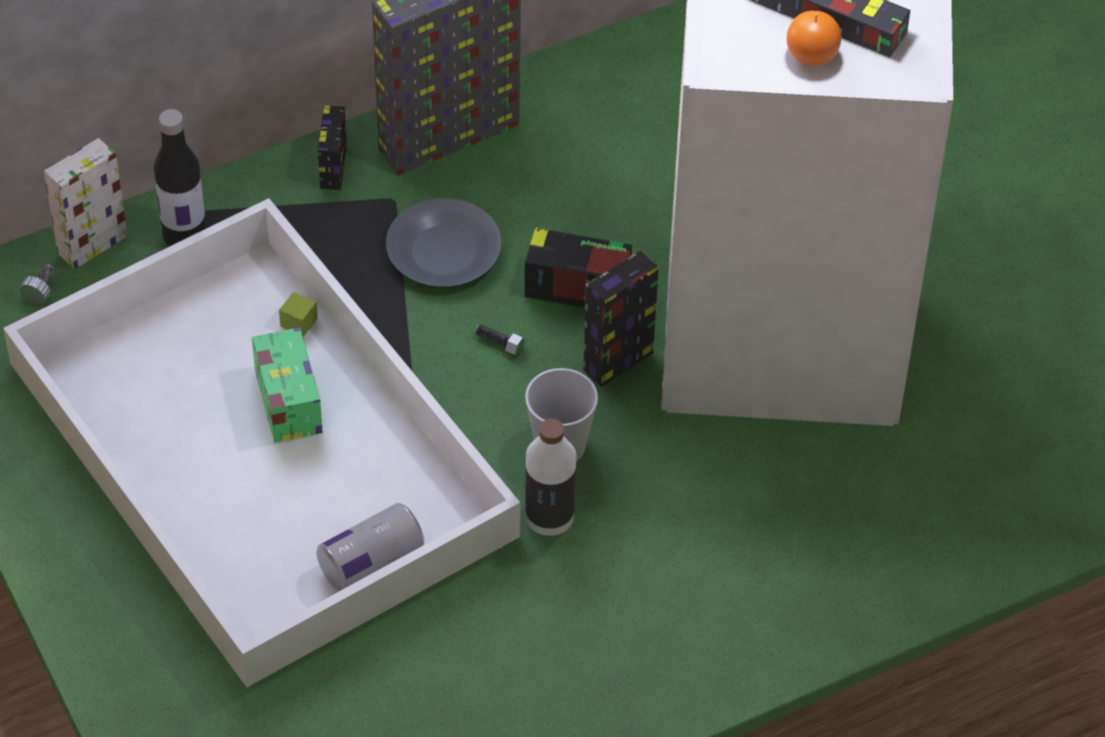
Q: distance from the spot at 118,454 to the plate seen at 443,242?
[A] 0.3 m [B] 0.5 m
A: B
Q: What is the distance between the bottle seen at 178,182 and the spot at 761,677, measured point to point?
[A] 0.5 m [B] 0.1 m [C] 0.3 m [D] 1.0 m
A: D
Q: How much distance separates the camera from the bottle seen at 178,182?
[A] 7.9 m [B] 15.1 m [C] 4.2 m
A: C
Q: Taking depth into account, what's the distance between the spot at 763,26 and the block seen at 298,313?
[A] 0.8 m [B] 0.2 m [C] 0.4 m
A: A
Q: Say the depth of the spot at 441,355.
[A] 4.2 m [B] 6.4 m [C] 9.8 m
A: A
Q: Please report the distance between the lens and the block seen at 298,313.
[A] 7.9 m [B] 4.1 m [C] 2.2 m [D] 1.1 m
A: B
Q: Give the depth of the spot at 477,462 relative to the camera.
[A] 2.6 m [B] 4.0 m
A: B
